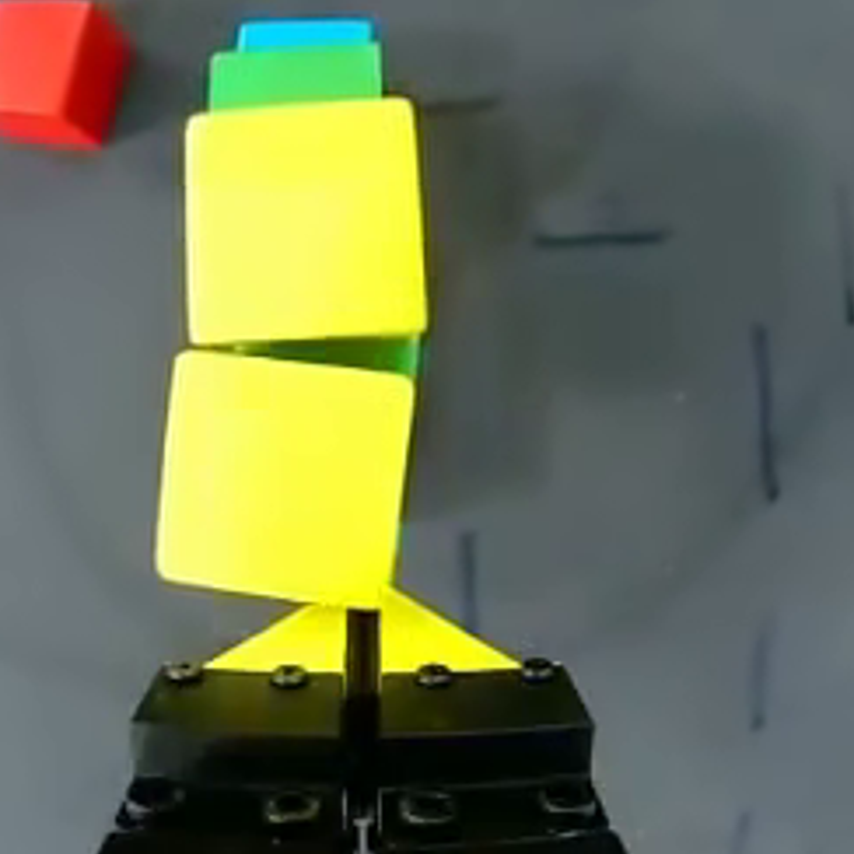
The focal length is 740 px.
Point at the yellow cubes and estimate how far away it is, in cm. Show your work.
Position in the image: (306, 218)
Edges: (302, 104), (307, 342)
Apparent size = √((307 − 302)² + (342 − 104)²) = 238 px
Actual size ≈ 3.0 cm
Depth = focal length × actual size / apparent size = 740 × 3.0 / 238 = 9.3 cm
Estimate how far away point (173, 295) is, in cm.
17.8
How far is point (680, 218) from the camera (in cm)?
17.9
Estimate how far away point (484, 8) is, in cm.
18.2
